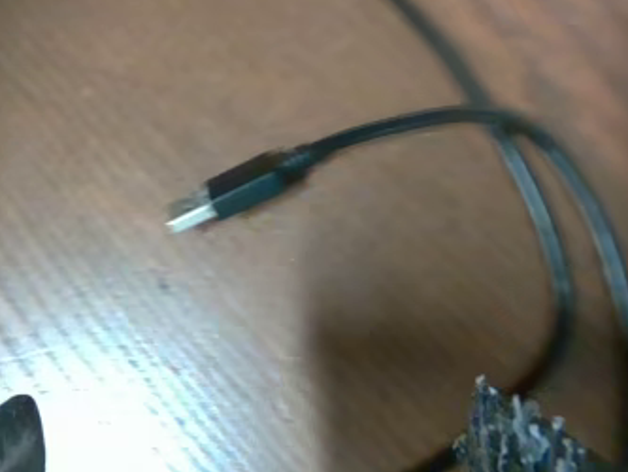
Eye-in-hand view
Could you tell me how far apart the USB plug at (x=232, y=189) and the spot at pixel (x=6, y=116) really are, in meters?
I get 0.079 m.
Find the distance between the USB plug at (x=232, y=189) and the camera. Answer in meters.
Approximately 0.176 m.
Give an estimate of the distance between the spot at pixel (x=247, y=210) and the spot at pixel (x=583, y=74). Answer in meters.
approx 0.101 m
The spot at pixel (x=166, y=10) is how far from the camera, in meters?
The depth is 0.189 m.
Does the spot at pixel (x=36, y=329) fall at a range of less than 0.38 m from the camera?
Yes
Quick one: depth of the spot at pixel (x=6, y=116), in meters?
Somewhere near 0.185 m.
depth from camera for the spot at pixel (x=553, y=208)
Answer in meters.
The spot at pixel (x=553, y=208) sits about 0.173 m away.
distance camera the spot at pixel (x=583, y=74)
Answer in meters.
0.180 m.
